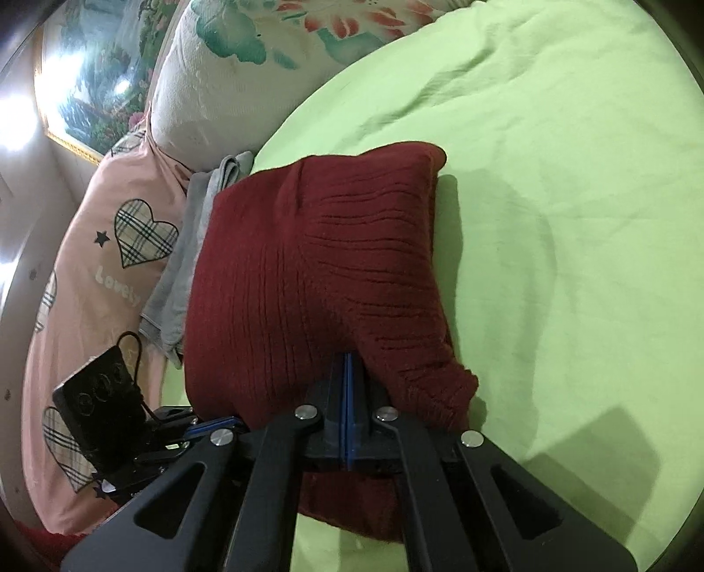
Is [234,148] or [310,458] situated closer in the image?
[310,458]

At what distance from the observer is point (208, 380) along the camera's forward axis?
147 millimetres

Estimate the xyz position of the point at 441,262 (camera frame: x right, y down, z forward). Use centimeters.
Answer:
(5.0, -1.6, 14.2)

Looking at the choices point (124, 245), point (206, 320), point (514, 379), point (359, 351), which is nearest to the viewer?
point (514, 379)

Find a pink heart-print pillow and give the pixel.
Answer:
[110,264]

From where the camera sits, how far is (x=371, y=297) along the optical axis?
113 millimetres

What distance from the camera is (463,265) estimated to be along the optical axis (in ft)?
0.429

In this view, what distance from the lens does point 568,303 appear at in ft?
0.261

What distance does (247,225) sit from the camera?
16.7 cm

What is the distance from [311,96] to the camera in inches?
15.02

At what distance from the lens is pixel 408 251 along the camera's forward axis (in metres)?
0.119

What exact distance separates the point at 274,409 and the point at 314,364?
0.114 ft

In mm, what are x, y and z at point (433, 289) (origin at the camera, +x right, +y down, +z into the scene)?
(37, -1, 117)

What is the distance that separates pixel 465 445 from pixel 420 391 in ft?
0.113

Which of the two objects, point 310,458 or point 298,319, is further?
point 298,319

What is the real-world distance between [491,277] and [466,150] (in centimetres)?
9.8

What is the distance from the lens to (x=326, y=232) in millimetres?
134

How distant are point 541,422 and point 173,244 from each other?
32.09 inches

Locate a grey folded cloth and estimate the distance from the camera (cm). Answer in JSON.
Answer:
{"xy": [185, 273], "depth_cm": 51.9}
